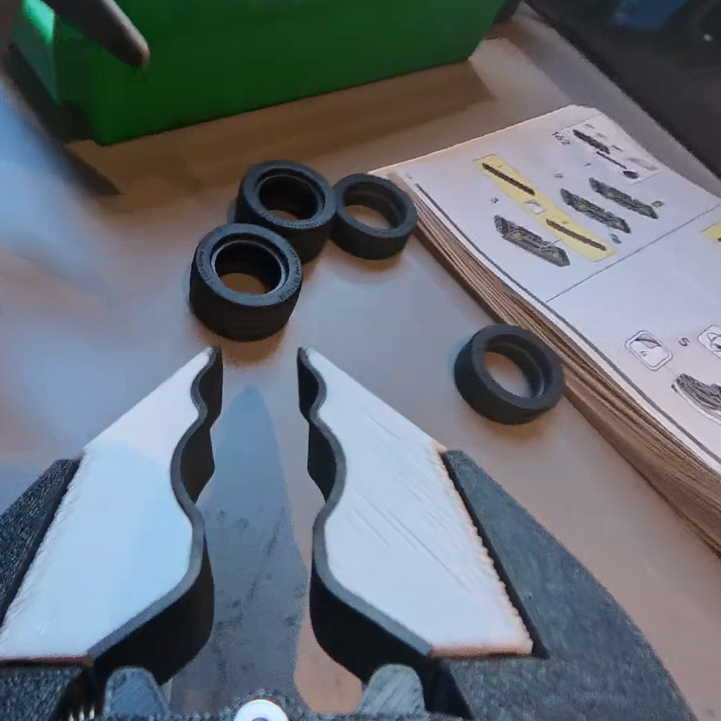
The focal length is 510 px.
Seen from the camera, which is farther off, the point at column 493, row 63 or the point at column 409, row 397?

The point at column 493, row 63.

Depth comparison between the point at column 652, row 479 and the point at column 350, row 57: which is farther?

The point at column 350, row 57.

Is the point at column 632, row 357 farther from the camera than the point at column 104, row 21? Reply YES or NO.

YES.

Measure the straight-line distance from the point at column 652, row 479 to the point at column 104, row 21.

25.7 cm.

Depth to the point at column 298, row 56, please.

26.6 cm.

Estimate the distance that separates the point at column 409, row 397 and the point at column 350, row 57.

19.8 cm.

